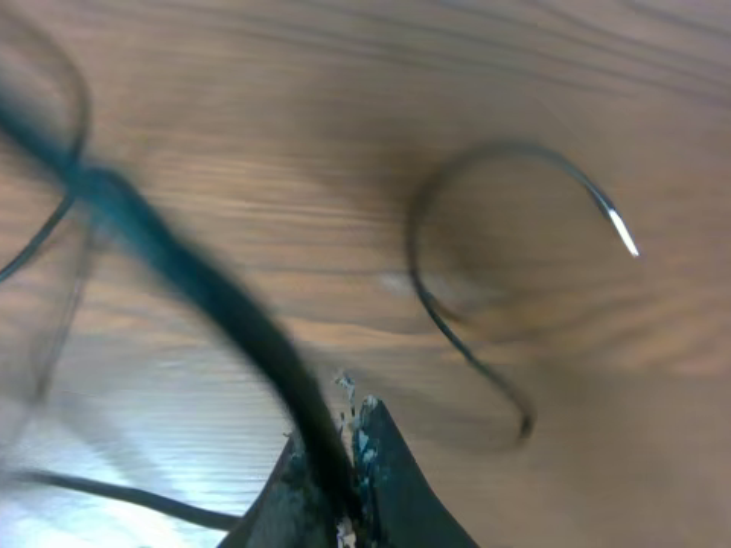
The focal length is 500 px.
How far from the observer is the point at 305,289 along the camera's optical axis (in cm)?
30.0

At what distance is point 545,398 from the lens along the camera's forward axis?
0.323 meters

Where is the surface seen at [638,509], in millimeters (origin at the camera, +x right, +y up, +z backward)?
(176, -152, -327)

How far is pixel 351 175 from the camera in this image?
1.031ft

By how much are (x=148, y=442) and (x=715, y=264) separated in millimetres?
392

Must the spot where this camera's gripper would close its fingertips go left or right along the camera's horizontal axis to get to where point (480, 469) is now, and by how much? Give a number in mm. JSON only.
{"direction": "right", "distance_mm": 76}

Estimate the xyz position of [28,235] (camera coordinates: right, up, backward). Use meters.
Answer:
(-0.195, 0.022, -0.273)

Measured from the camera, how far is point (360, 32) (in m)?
0.326

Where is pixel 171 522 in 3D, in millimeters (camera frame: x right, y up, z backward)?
(-109, -140, -271)

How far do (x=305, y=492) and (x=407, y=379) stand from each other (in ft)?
0.803

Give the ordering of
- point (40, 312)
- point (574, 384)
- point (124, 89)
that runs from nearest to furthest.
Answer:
point (40, 312)
point (124, 89)
point (574, 384)

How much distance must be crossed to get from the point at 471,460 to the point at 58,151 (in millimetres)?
312

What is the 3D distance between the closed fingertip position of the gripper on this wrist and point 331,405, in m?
0.207

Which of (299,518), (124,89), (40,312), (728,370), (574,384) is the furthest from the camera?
(728,370)

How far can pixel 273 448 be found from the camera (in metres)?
0.287

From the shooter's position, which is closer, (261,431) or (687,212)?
(261,431)

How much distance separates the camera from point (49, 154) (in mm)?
280

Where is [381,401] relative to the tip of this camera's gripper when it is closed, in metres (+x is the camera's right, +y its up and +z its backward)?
(0.015, -0.043, -0.207)

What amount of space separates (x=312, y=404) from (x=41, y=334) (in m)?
0.160

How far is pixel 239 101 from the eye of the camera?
1.002 ft

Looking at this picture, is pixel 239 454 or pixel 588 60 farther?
pixel 588 60

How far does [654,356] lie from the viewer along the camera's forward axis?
34.1 centimetres

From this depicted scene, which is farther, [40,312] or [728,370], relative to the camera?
[728,370]

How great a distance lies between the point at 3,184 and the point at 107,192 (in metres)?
0.058

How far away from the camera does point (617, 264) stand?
0.343m

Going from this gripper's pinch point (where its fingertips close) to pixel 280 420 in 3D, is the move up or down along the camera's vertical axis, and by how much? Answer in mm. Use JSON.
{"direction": "down", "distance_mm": 52}

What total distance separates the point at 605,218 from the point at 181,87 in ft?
0.958
